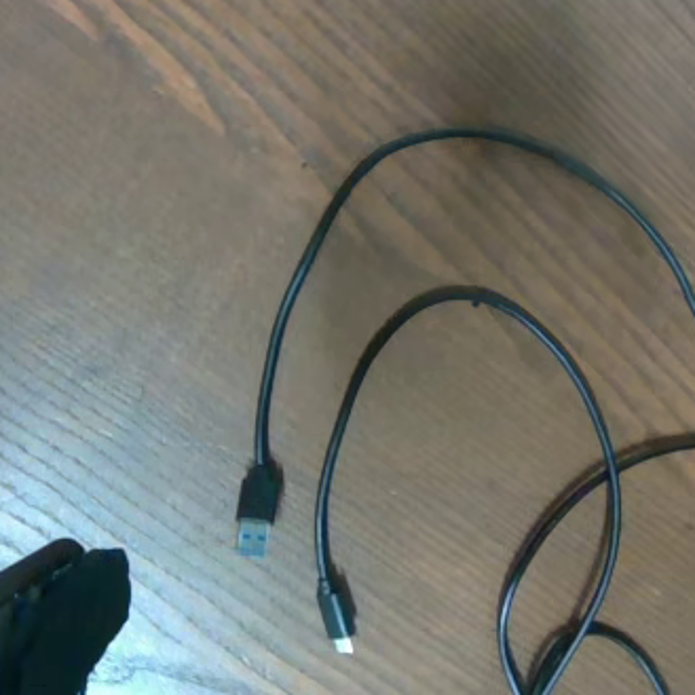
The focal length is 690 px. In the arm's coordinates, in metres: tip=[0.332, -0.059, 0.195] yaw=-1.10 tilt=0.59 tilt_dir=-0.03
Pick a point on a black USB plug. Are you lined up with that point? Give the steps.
Black USB plug: at (260, 491)
Spot straight below the gripper: (271, 439)
Gap right in the image ≈ -0.004 m
Gap up in the image ≈ -0.021 m
Image right, in the arm's axes = (cos(yaw), sin(yaw)) = (cos(-1.10), sin(-1.10)) = (0.454, -0.891)
Image up, in the arm's axes = (-sin(yaw), cos(yaw)) = (0.891, 0.454)
Move = gap right * image right + gap up * image up = -0.004 * (0.454, -0.891) + (-0.021) * (0.891, 0.454) = (-0.021, -0.006) m
Goal = tip + move = (0.332, -0.059) + (-0.021, -0.006) = (0.311, -0.065) m
Distance to move = sqrt((-0.021)^2 + (-0.006)^2) = 0.022 m
Lined up (within 0.02 m)? 0.022 >= 0.02, so no
